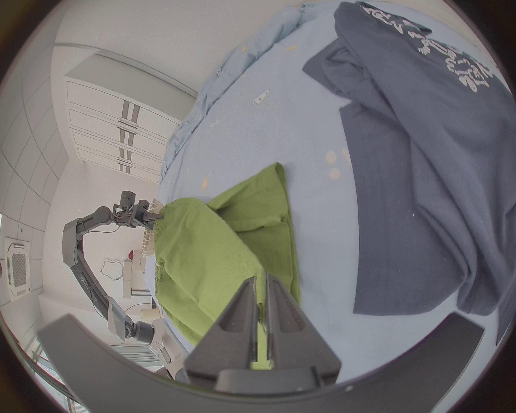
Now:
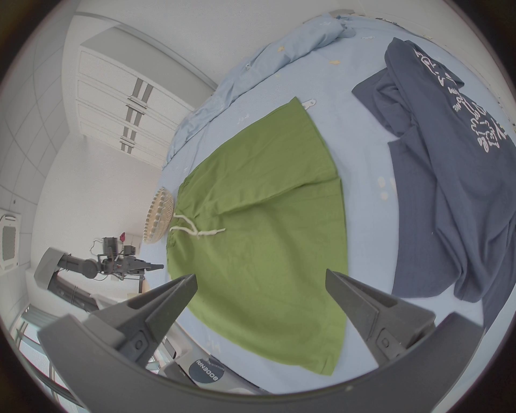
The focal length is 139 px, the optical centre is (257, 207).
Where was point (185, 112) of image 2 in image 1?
[173, 127]
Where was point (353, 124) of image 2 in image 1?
[303, 103]
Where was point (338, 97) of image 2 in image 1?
[291, 80]
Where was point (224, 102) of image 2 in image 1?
[201, 112]
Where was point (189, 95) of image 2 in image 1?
[175, 110]
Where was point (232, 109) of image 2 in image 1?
[208, 117]
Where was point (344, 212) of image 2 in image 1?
[290, 205]
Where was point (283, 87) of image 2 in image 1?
[246, 86]
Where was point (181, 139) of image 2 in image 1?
[170, 154]
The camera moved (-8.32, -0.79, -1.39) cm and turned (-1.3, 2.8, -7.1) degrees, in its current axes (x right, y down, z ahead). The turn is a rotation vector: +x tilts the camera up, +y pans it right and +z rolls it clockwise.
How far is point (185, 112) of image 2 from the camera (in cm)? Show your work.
In image 1: (173, 127)
Lens distortion: too large to triangulate
Depth by eye ≈ 114.6 cm
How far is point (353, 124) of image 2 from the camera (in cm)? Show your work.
In image 1: (303, 103)
Lens distortion: too large to triangulate
Depth by eye ≈ 18.0 cm
